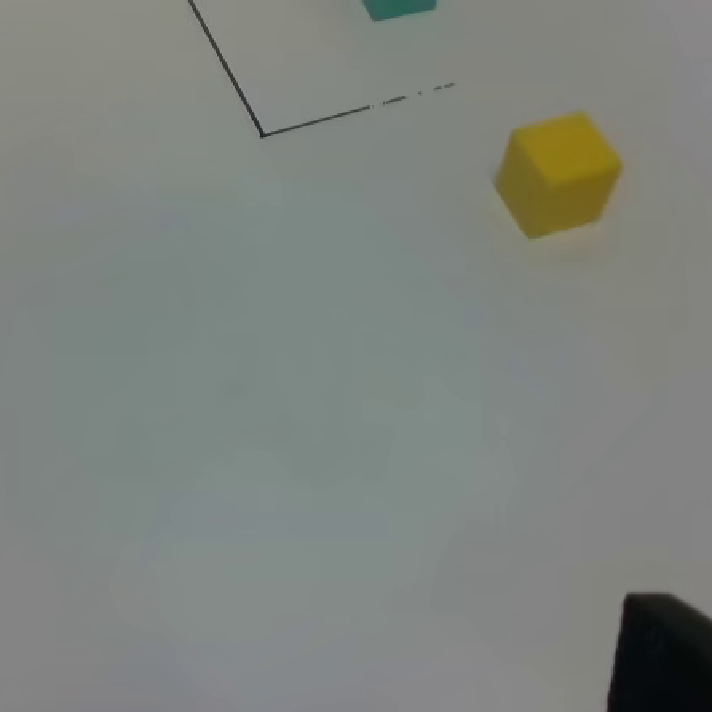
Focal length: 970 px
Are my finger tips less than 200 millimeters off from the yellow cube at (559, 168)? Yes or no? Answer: no
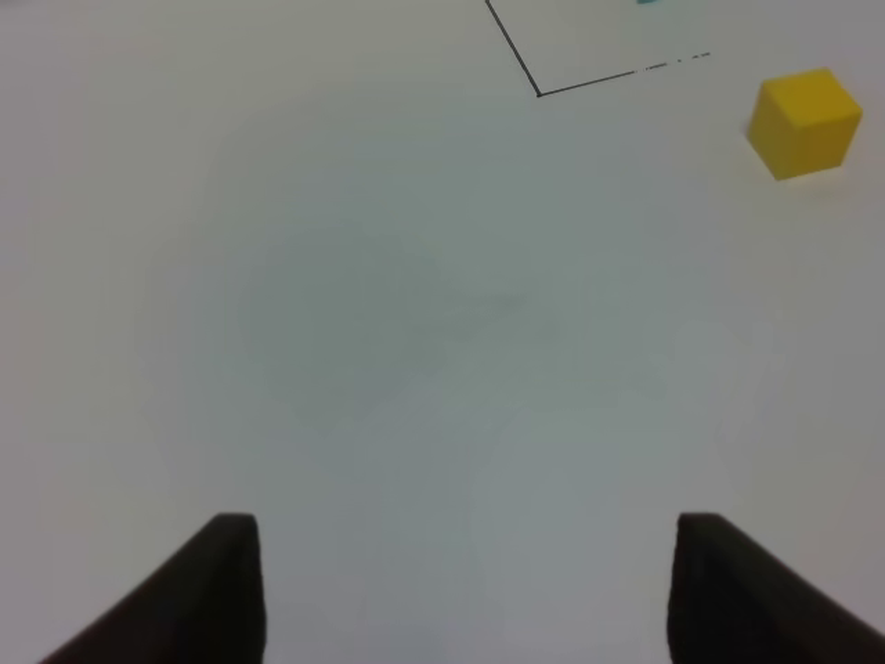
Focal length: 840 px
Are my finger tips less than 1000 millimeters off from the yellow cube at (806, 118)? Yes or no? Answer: yes
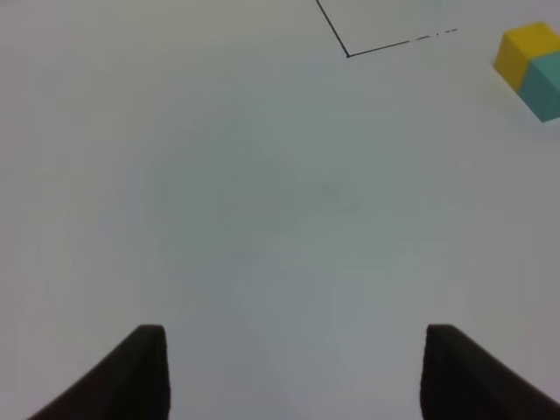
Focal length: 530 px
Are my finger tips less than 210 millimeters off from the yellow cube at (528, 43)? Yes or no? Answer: no
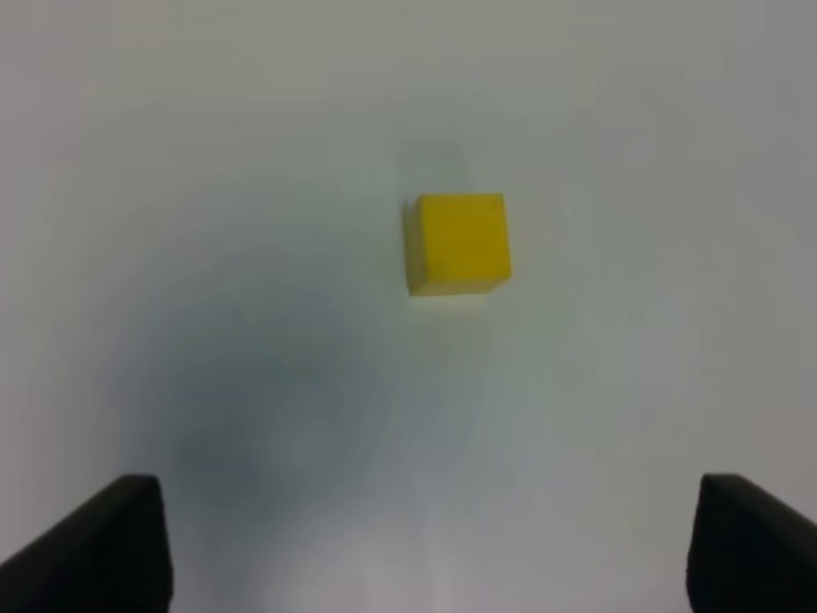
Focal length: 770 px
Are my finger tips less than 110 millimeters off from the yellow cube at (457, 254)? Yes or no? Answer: no
